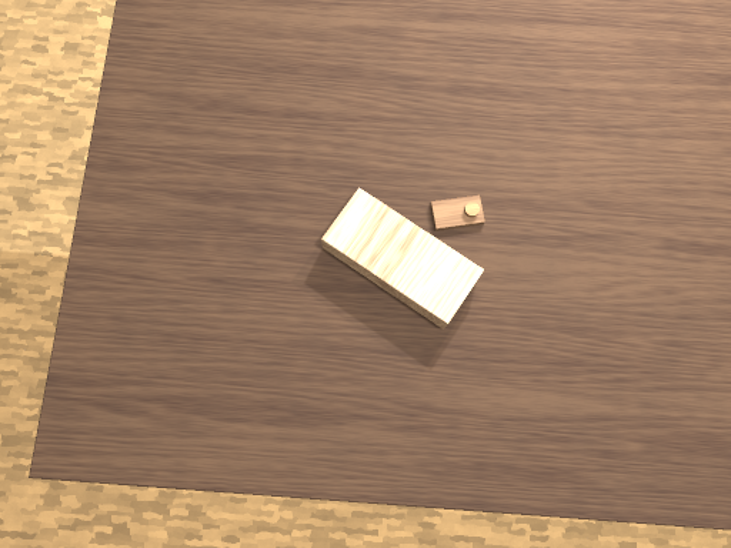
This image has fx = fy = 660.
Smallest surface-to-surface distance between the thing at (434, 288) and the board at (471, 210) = 2.1 cm
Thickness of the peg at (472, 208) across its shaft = 2.0 cm
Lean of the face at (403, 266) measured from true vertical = 90°
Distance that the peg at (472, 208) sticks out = 0.8 cm
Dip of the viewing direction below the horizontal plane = 77°
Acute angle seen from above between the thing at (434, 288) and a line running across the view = 35°
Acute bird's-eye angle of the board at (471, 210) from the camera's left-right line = 9°
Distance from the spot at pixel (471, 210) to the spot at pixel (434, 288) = 12.9 cm
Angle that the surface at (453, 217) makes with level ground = 1°
